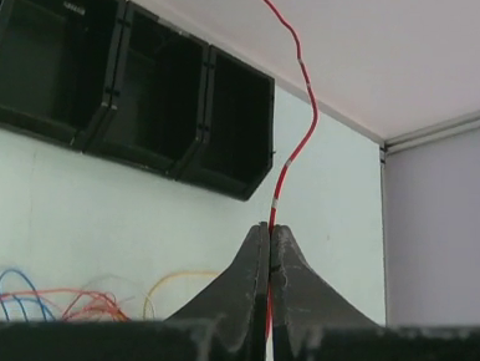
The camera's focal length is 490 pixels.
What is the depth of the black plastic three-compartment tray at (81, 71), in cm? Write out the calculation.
Real size ≈ 18.0 cm
Edge pixels: (108, 158), (151, 14)
Size in the image = √((151 − 108)² + (158 − 14)²) = 150 px
Distance from the camera = focal length × real size ÷ size in the image = 490 × 18.0 ÷ 150 = 58.8 cm
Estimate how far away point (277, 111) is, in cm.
84.1
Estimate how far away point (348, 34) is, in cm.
77.0
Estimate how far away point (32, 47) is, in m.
0.543
